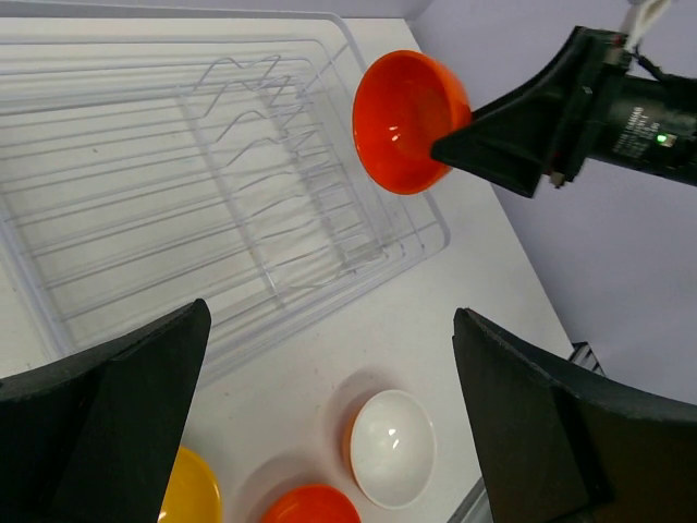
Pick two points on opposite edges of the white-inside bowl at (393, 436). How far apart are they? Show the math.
Actual size ~ 9.7 cm
Edge pixels: (350, 449), (436, 449)
Apparent size = 436 - 350 = 86 px
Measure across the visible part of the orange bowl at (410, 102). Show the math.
Actual size ~ 10.6 cm
Edge pixels: (380, 184), (433, 60)
Apparent size = sqrt((433 - 380)**2 + (184 - 60)**2) = 135 px
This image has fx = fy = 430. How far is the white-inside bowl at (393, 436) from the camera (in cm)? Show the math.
Depth = focal length * actual size / apparent size = 430 * 9.7 / 86 = 48.5 cm
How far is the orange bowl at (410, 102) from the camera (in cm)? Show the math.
Depth = focal length * actual size / apparent size = 430 * 10.6 / 135 = 33.8 cm
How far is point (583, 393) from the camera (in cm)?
7.4
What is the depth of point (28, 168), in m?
0.375
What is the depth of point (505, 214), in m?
0.834
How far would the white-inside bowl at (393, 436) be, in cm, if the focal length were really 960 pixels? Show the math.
Depth = focal length * actual size / apparent size = 960 * 9.7 / 86 = 108.3 cm
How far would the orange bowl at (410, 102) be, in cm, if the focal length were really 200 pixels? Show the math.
Depth = focal length * actual size / apparent size = 200 * 10.6 / 135 = 15.7 cm
